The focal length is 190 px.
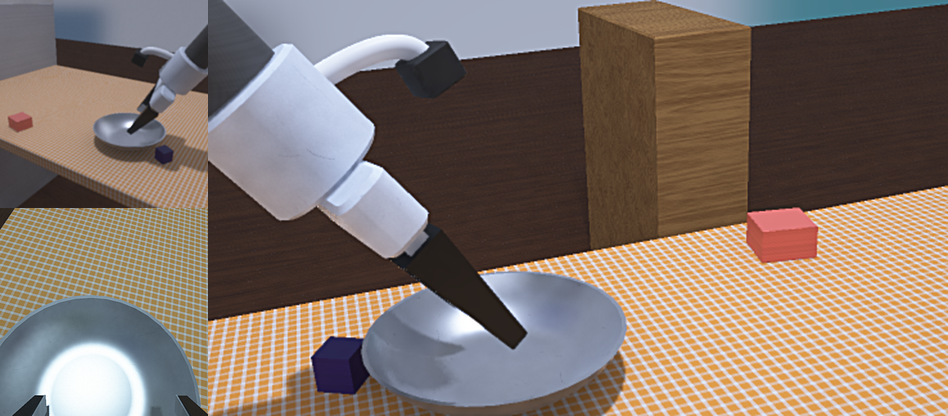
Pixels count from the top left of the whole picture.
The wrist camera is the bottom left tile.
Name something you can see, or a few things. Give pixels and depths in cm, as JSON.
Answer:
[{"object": "bowl", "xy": [87, 377], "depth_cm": 17.8}]

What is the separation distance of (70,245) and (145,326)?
14.5 cm

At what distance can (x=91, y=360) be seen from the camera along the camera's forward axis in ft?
0.609

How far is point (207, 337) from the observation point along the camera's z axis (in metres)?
0.216

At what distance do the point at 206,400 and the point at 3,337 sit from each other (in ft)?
0.639

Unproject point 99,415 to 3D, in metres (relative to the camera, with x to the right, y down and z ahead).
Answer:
(-0.004, 0.090, 0.165)

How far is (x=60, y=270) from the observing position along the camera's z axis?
0.765 ft

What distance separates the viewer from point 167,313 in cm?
22.4

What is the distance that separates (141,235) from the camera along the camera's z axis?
10.91 inches

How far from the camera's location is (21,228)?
256 millimetres

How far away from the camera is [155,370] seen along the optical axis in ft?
0.591

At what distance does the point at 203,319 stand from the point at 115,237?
15.7 cm

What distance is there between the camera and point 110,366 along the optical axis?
0.607 feet

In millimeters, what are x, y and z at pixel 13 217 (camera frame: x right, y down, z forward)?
(-119, -125, 262)

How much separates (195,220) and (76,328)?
262 millimetres
